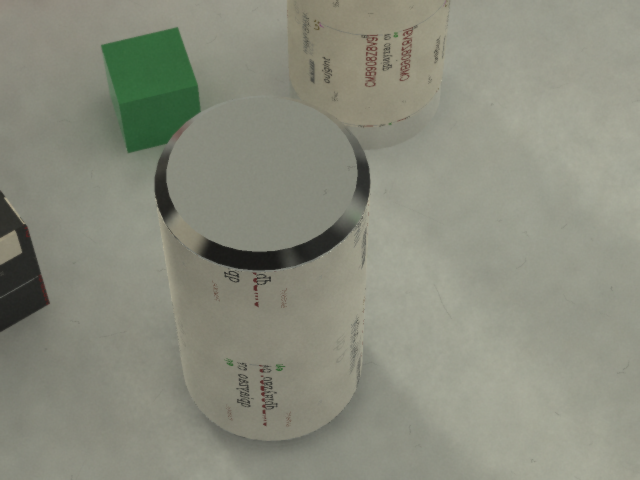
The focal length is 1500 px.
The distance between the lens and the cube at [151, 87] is 58.8 centimeters.
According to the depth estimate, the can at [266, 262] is 43.8 centimeters from the camera.
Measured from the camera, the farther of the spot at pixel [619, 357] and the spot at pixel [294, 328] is the spot at pixel [619, 357].
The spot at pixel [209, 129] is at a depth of 46.2 centimeters.
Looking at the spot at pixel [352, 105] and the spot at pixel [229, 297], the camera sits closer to the spot at pixel [229, 297].
